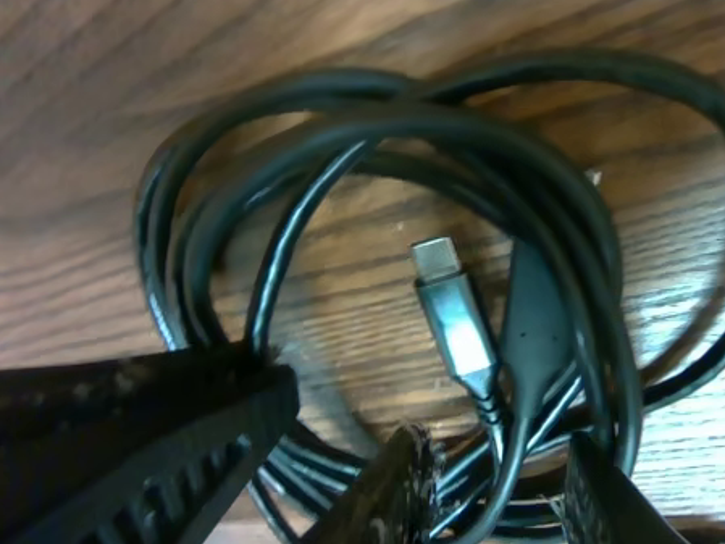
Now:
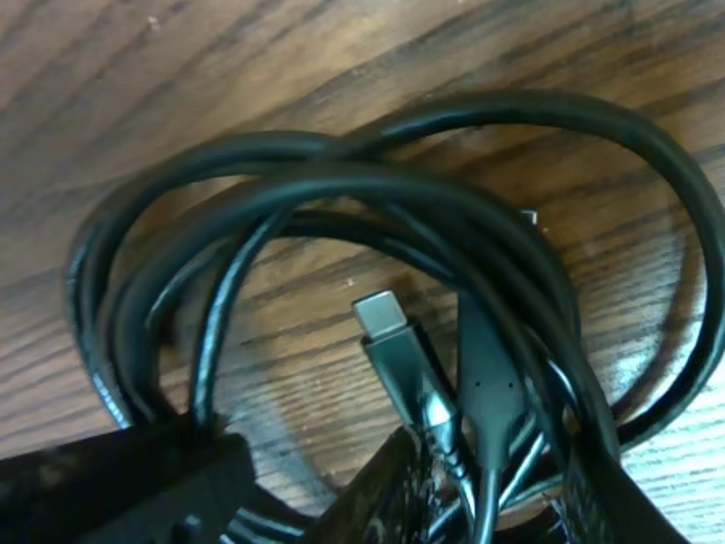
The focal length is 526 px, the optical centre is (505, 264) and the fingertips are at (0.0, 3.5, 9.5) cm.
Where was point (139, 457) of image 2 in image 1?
[201, 376]
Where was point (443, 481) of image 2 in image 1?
[474, 426]
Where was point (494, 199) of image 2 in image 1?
[560, 153]
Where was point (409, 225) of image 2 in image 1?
[478, 171]
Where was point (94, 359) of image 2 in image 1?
[152, 280]
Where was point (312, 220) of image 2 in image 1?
[381, 159]
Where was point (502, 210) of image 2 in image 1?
[567, 165]
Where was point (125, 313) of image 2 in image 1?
[195, 236]
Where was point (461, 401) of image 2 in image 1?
[503, 350]
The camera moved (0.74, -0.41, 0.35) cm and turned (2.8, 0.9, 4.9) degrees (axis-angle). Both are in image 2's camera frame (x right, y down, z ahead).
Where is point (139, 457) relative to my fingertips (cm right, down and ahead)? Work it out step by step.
In image 1: (201, 376)
Lens distortion: small
Corrected for the turn = (201, 376) rotated by (-2.8, -0.9, -4.9) degrees = (198, 431)
Parallax in x = 198 - 139 = 59 px
Pixels from centre = 198 - 505 = -307 px
Depth = (focal length * move right - pixels from centre * move ahead) / parallax = (526 * 0.74 - (-307) * 0.35) / 59 = (389.24 - (-107.45)) / 59 = 496.69 / 59 = 8.4 cm
Right of the camera = (x - centre x) * depth / focal length = (139 - 505) * 8.4 / 526 = -5.8 cm
Down from the camera = (y - centre y) * depth / focal length = (457 - 264) * 8.4 / 526 = 3.1 cm
From the fingertips = (right, down, depth) - fingertips = (-5.8, 3.1, 8.4) - (0.0, 3.5, 9.5) = (-5.8, -0.4, -1.1) cm
Between the fingers? no
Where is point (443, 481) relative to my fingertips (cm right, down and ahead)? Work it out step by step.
In image 1: (474, 426)
Lens distortion: small
Corrected for the turn = (474, 426) rotated by (-2.8, -0.9, -4.9) degrees = (480, 457)
Parallax in x = 480 - 443 = 37 px
Pixels from centre = 480 - 505 = -25 px
Depth = (focal length * move right - pixels from centre * move ahead) / parallax = (526 * 0.74 - (-25) * 0.35) / 37 = (389.24 - (-8.75)) / 37 = 397.99 / 37 = 10.8 cm
Right of the camera = (x - centre x) * depth / focal length = (443 - 505) * 10.8 / 526 = -1.3 cm
Down from the camera = (y - centre y) * depth / focal length = (481 - 264) * 10.8 / 526 = 4.5 cm
From the fingertips = (right, down, depth) - fingertips = (-1.3, 4.5, 10.8) - (0.0, 3.5, 9.5) = (-1.3, 1.0, 1.3) cm
Between the fingers? maybe
